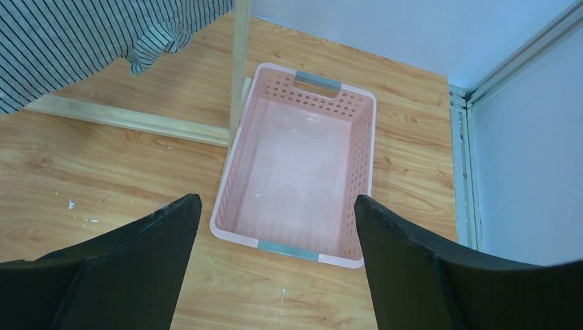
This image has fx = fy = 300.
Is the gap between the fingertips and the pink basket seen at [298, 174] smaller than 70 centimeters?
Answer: yep
